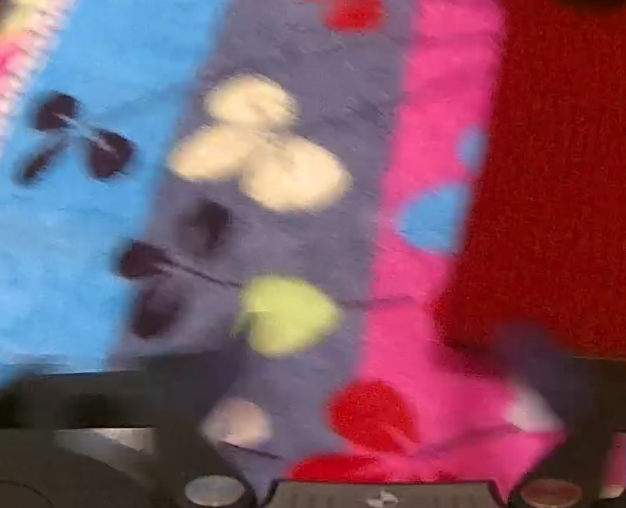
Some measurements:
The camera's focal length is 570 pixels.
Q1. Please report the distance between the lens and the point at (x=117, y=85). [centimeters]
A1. 26.9 cm

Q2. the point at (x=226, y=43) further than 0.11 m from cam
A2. yes

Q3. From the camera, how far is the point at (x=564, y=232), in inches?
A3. 8.1 in

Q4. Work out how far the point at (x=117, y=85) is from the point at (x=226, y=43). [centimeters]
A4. 6.0 cm

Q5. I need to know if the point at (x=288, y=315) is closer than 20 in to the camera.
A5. yes

